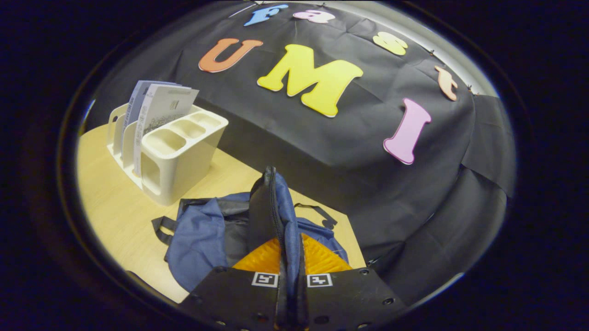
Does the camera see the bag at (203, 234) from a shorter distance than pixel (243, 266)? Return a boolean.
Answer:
False
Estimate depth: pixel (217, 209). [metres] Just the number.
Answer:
0.278
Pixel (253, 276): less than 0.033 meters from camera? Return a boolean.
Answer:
False
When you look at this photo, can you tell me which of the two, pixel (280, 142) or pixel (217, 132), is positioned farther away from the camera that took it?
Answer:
pixel (280, 142)
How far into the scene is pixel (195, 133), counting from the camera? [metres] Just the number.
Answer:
0.287
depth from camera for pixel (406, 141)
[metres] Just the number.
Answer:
0.452
